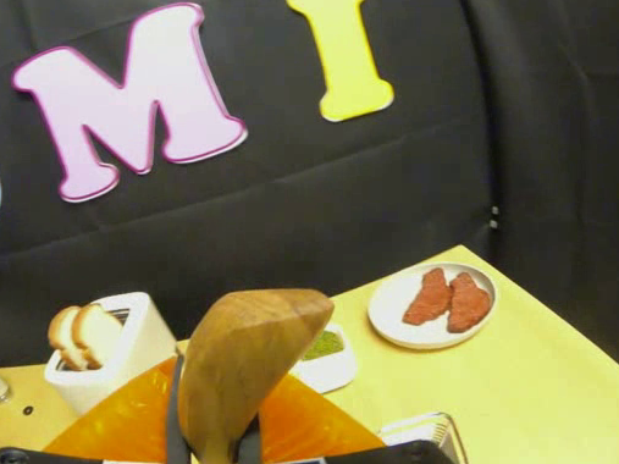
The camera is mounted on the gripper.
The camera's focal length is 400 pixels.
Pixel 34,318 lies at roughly 25.2 inches from the camera.
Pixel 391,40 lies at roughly 29.4 inches from the camera.
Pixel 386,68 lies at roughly 29.9 inches from the camera.
